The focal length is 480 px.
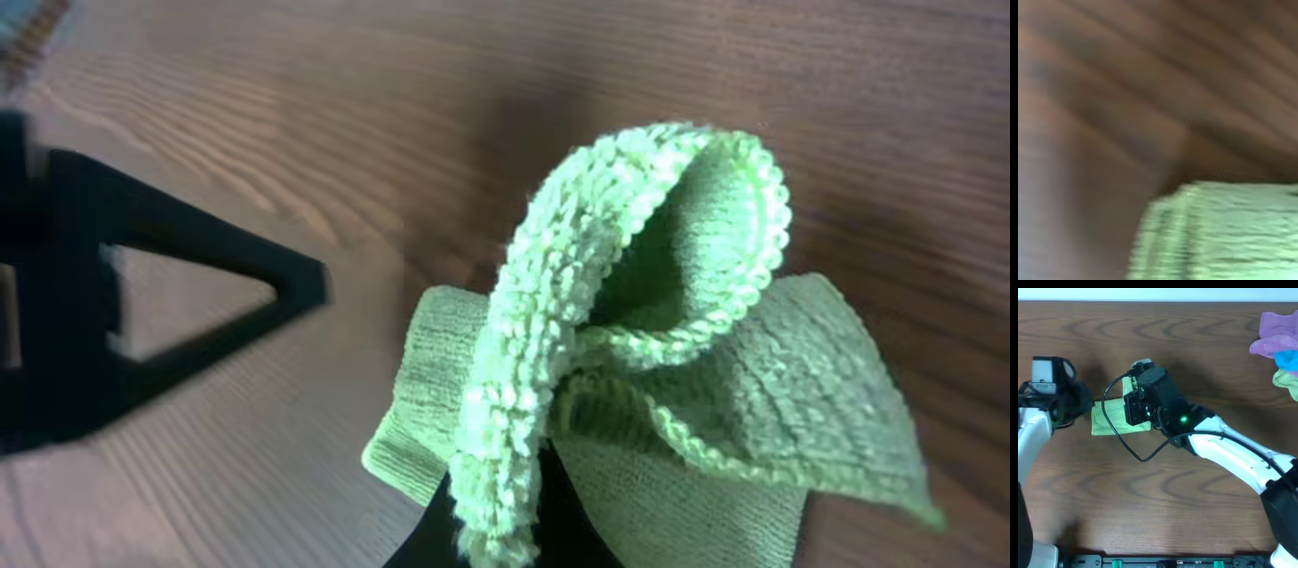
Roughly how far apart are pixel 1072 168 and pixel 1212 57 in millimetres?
64

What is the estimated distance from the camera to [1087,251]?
16.9 centimetres

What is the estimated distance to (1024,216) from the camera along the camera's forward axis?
16.3cm

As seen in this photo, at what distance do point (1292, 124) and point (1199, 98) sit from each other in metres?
0.041

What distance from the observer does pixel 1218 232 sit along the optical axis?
0.166m

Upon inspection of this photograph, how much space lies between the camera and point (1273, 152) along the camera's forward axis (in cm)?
18.6

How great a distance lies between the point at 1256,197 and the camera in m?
0.171

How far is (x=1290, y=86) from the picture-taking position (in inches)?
7.31

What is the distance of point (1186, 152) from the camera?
0.577 ft

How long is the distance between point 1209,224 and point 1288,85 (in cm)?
6.5

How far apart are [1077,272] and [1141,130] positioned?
0.054m

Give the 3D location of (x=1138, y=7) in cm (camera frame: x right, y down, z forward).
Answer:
(-0.6, -4.6, 16.8)

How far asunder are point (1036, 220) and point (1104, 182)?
25 mm

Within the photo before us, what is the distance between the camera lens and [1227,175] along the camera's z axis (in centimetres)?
18.1

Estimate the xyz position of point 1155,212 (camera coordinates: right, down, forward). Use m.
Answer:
(0.000, 0.026, 0.174)

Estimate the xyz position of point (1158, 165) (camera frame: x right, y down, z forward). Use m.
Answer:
(0.001, 0.009, 0.174)

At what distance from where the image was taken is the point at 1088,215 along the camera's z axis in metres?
0.168
